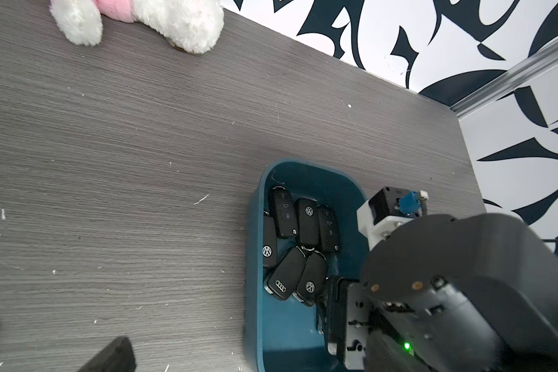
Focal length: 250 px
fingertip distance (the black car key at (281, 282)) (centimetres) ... 20.8
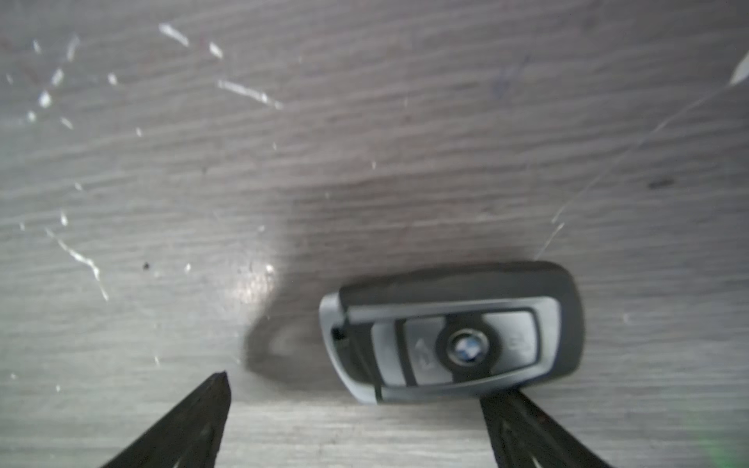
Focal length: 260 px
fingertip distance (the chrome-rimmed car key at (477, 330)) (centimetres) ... 4.6
